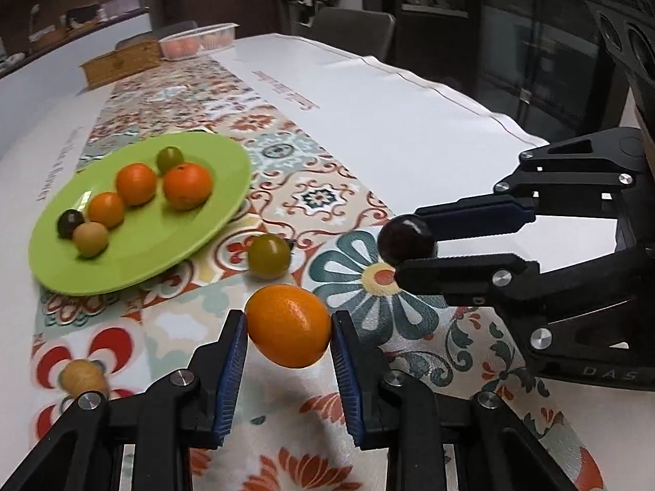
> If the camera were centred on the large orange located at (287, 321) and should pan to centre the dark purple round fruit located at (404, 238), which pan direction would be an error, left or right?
left
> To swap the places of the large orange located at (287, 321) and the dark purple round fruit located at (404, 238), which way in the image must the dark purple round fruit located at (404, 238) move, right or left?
left
